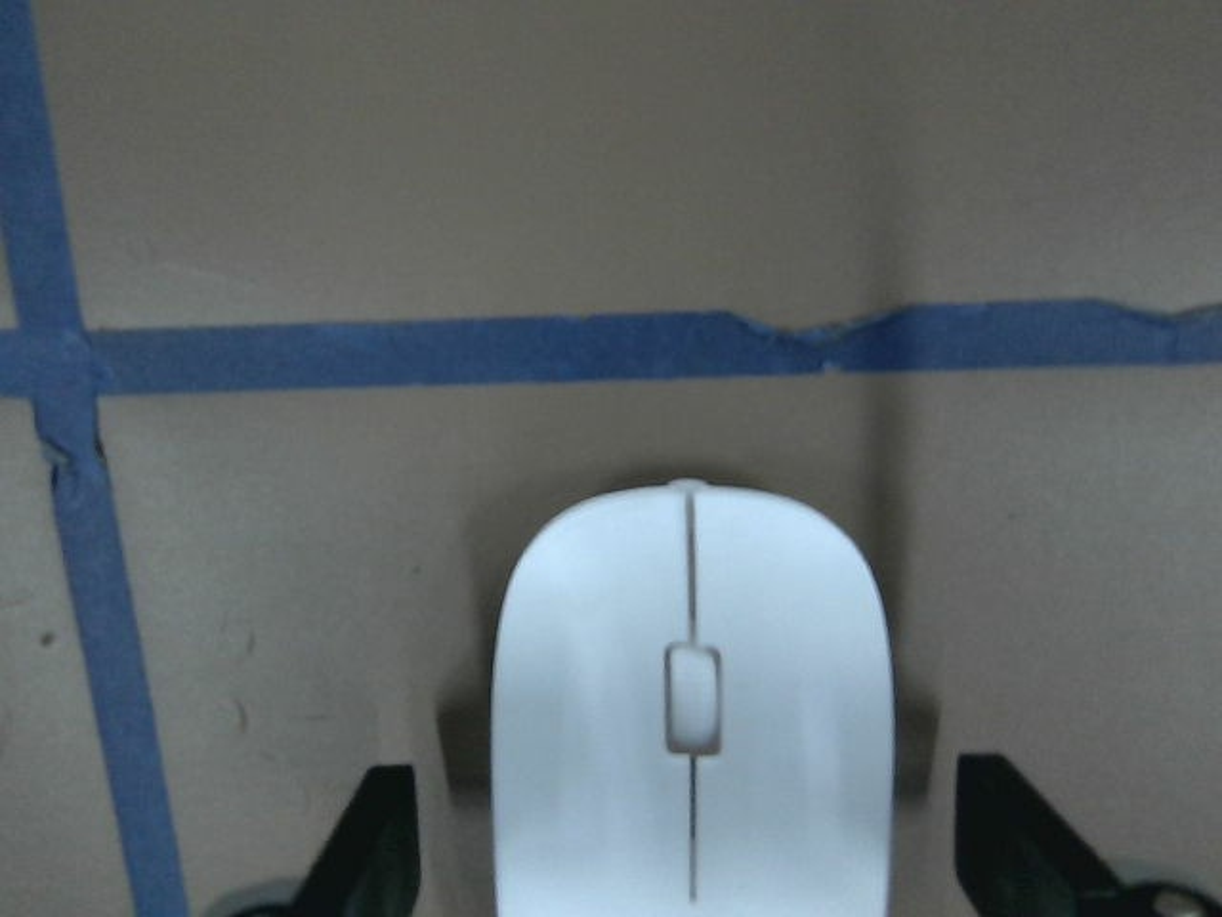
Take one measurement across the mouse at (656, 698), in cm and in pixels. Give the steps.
Real span ≈ 5.6 cm
Edge pixels: (493, 698), (892, 698)
Apparent span = 892 − 493 = 399 px
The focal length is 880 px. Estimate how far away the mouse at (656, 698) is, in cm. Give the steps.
Distance = focal length × real span / apparent span = 880 × 5.6 / 399 = 12.4 cm
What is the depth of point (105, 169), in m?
0.127
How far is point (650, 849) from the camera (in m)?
0.126
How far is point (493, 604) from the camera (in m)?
0.143
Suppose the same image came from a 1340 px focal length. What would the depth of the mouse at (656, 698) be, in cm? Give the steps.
Distance = focal length × real span / apparent span = 1340 × 5.6 / 399 = 18.8 cm
